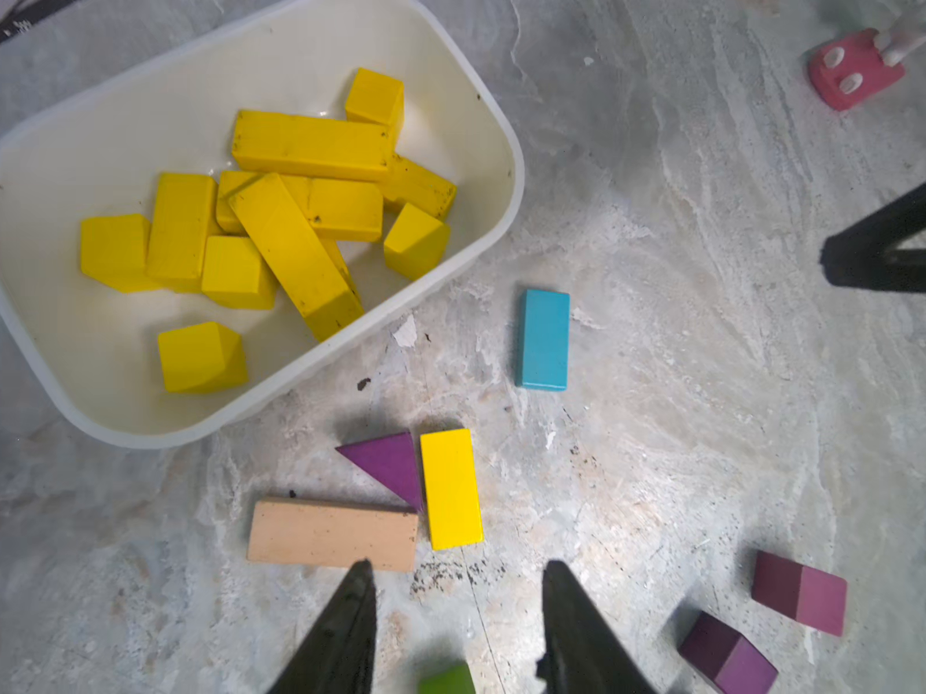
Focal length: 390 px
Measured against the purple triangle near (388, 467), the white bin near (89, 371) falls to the left in the image.
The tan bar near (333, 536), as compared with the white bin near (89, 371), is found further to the right in the image.
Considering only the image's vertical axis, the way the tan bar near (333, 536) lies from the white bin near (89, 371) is down.
